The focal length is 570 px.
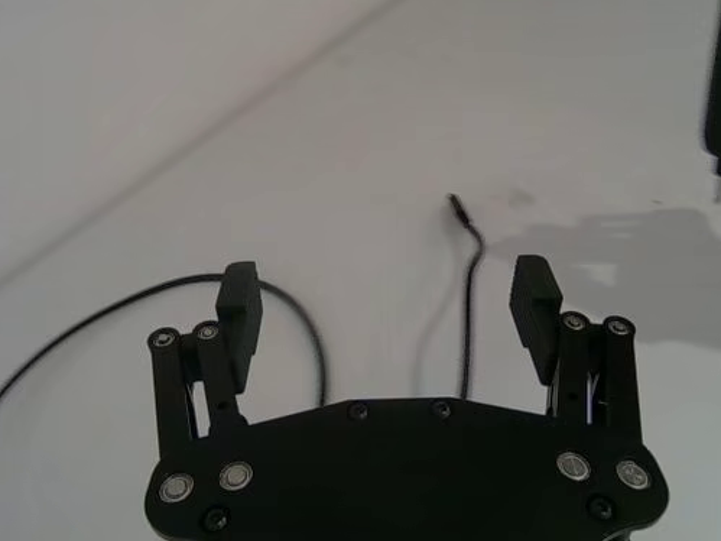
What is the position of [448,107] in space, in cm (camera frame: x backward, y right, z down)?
(-54.3, 8.5, -15.7)

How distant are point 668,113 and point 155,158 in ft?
1.463

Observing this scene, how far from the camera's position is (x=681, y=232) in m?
0.370

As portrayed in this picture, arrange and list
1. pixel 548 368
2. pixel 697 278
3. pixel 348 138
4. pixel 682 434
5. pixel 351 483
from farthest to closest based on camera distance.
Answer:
pixel 348 138 > pixel 697 278 > pixel 682 434 > pixel 548 368 > pixel 351 483

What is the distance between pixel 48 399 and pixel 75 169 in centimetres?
17.7

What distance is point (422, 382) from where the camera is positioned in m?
0.338

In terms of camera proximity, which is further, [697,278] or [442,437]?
[697,278]

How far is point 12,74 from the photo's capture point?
0.387 meters

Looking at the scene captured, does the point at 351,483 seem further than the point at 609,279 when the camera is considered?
No

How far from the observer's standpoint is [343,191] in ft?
1.568

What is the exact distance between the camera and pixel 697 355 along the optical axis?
1.000 ft

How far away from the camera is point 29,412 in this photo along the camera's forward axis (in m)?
0.384

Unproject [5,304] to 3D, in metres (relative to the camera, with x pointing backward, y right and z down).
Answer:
(-0.439, -0.273, 0.026)

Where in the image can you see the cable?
(467, 300)

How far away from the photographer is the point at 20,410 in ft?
1.264

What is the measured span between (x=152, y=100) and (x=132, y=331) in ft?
0.650

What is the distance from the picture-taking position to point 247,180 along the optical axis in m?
0.511

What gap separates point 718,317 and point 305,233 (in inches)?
11.20
